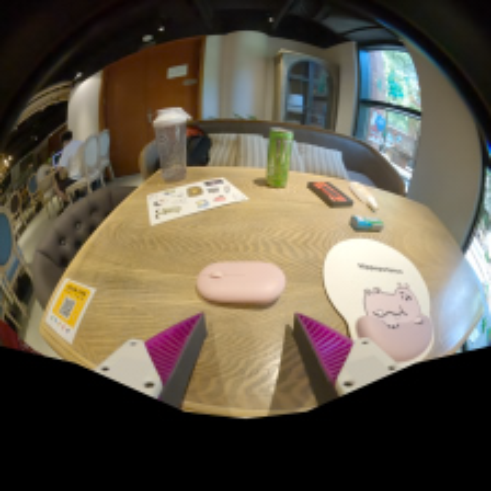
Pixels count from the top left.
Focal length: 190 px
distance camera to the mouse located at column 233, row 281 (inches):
8.7
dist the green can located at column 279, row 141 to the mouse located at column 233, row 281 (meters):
0.344
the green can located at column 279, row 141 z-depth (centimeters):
39.4
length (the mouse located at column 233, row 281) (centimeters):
10.2
